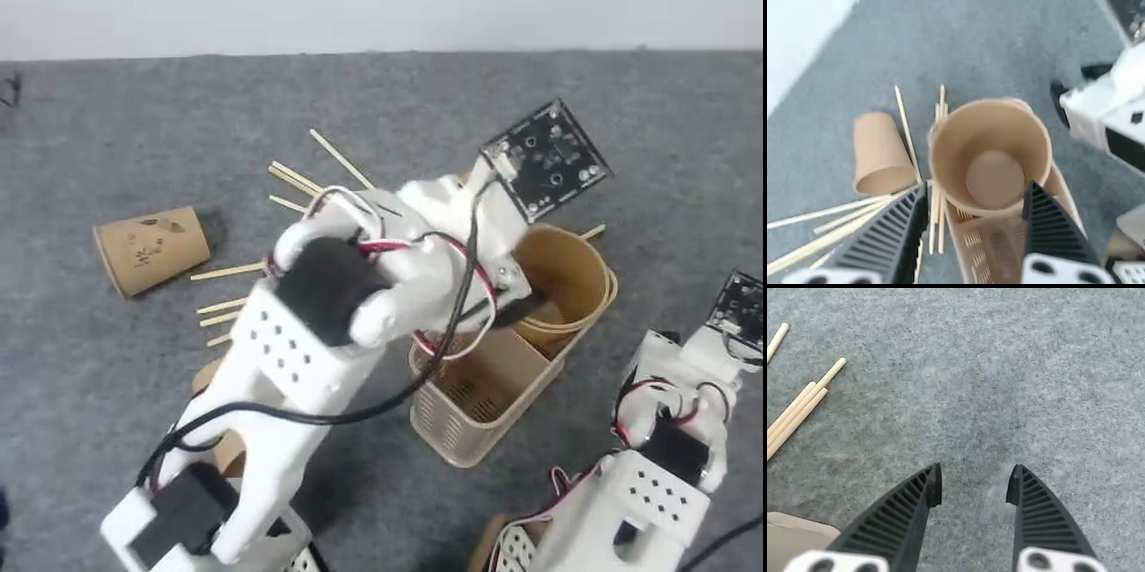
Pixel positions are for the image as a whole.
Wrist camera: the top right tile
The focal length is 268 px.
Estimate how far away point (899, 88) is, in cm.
34.5
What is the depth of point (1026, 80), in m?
0.328
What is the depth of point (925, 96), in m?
0.340
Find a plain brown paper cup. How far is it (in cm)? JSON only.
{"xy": [879, 155], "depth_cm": 31.7}
